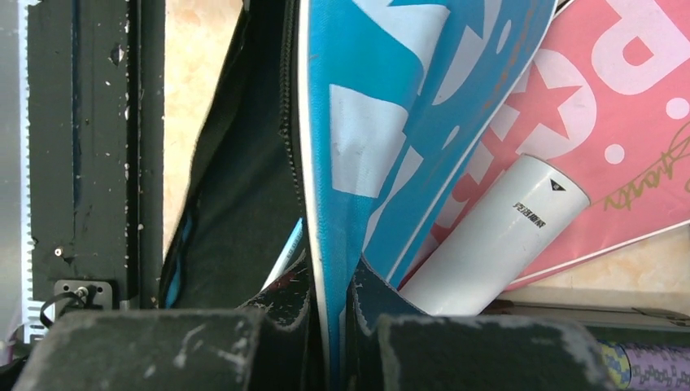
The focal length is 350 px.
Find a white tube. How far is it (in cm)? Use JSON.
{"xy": [535, 201], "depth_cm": 26.9}
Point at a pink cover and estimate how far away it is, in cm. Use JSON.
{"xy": [592, 114], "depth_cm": 31.0}
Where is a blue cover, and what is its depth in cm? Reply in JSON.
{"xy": [412, 64], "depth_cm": 11.5}
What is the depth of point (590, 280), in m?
0.345
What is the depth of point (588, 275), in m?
0.345
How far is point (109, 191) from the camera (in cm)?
38.9
